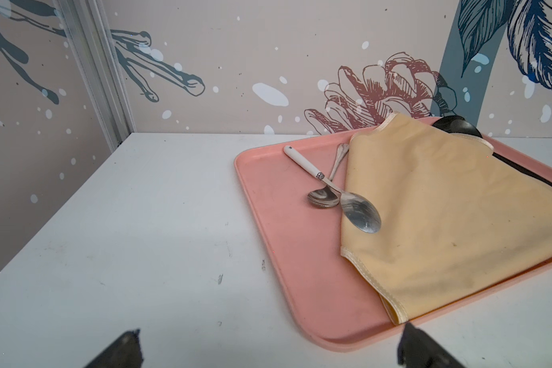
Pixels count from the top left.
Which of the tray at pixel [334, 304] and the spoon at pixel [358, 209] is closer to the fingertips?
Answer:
The tray.
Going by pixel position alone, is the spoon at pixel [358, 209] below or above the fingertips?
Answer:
Above.
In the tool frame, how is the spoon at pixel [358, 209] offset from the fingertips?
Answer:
8.9 cm to the right; 5.7 cm down; 18.0 cm forward.
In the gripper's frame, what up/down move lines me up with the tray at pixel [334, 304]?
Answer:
8.2 cm down.
